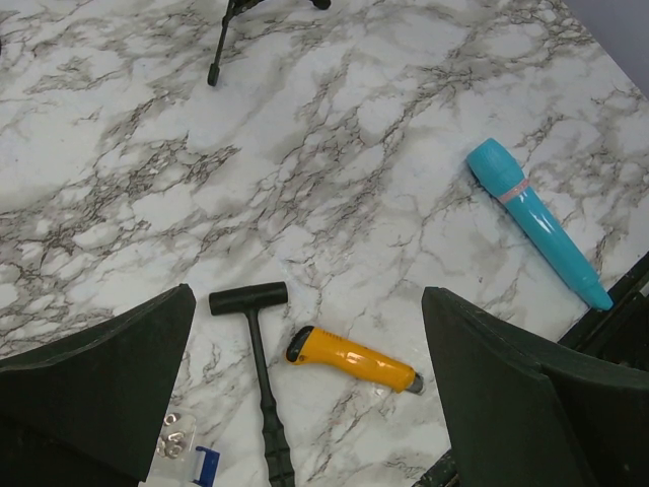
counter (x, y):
(406, 151)
